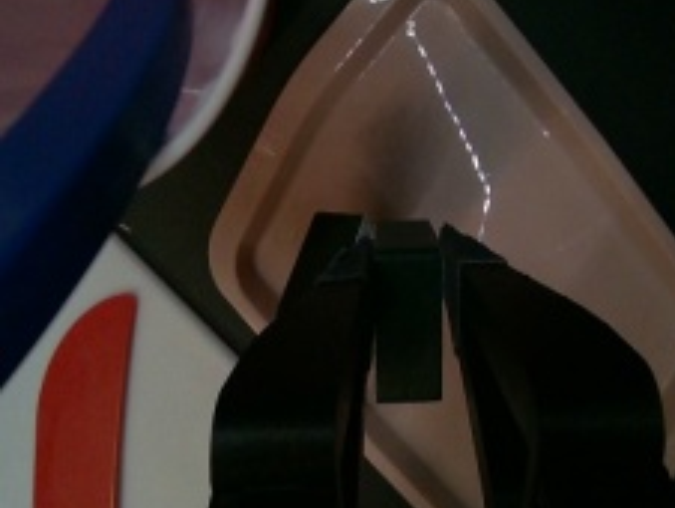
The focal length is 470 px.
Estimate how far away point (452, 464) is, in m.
0.227
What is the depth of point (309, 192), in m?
0.210
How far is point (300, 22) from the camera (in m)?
0.203
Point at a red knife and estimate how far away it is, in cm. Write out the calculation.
Position in the image: (82, 407)
Edges: (38, 435), (122, 441)
Size in pixels = sqrt((122 - 38)^2 + (441 - 435)^2) = 84 px
Real size: about 3.9 cm
Distance from the camera = focal length * real size / size in pixels = 470 * 3.9 / 84 = 21.8 cm
